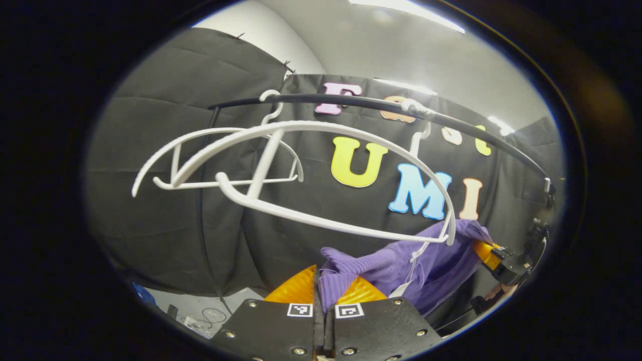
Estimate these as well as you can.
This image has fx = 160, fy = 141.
I want to know how far the black clothes rail seen at x=381, y=105 is from the camera. Report lengths in centimetres. Roughly is fine.
=> 18
Say which is nearer to the lens: the surface at x=219, y=119 or the surface at x=261, y=255.
=> surface at x=219, y=119
Which has more distance from the camera: the surface at x=340, y=247 or the surface at x=304, y=86?
=> surface at x=304, y=86
What's the distance from my viewpoint to the surface at x=411, y=188? Report lengths in centimetres. Roughly is fine.
=> 80
distance from camera to the surface at x=348, y=184? Report lengths in centimetres. Roughly is fine.
=> 91
Along the viewing direction, how far away is the surface at x=200, y=106? Report lengths in centimetres. Roughly is fine.
=> 58
From the surface at x=200, y=106, how far is the black clothes rail seen at x=381, y=105? Report lengths in centimetres. Roughly is fine.
=> 91
How far is the surface at x=340, y=247 located from the surface at x=219, y=119? Report lengths in centimetres. Roughly is fine.
=> 110
